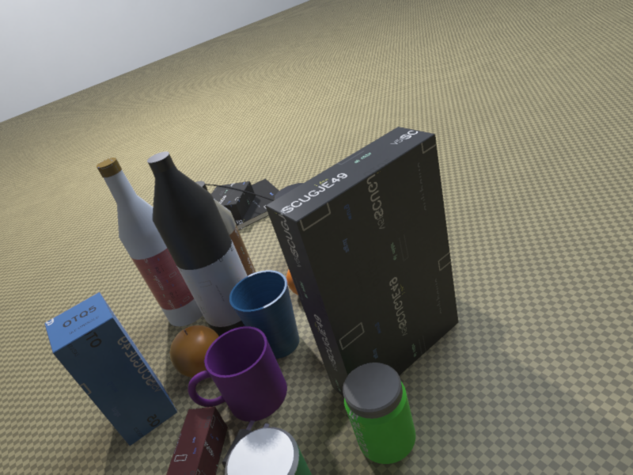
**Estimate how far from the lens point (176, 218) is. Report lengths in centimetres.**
~62.2 cm

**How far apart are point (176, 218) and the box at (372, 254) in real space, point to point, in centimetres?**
~27.3 cm

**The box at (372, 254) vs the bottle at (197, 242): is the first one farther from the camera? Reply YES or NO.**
NO

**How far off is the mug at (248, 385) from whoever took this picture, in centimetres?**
~58.4 cm

